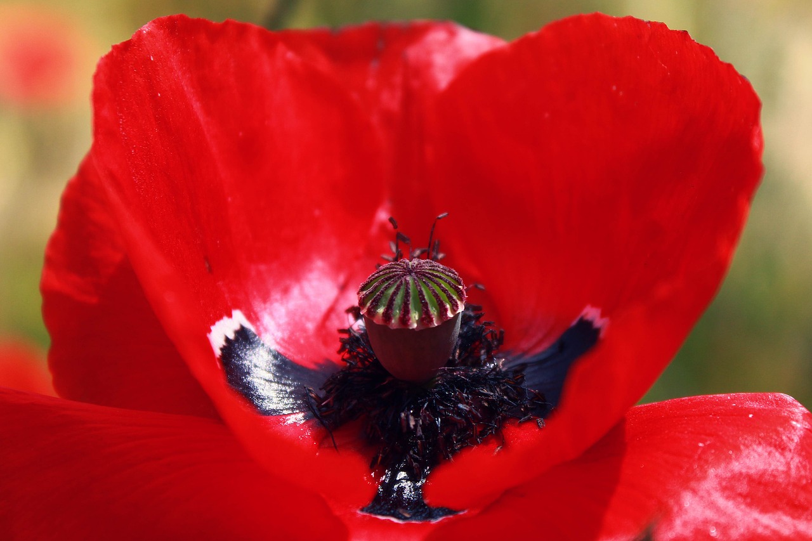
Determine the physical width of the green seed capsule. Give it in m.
0.013 m
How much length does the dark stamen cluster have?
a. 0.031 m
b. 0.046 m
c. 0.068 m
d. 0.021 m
a
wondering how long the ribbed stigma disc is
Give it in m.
0.014 m
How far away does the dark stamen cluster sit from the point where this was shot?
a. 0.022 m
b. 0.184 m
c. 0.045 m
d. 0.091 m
b
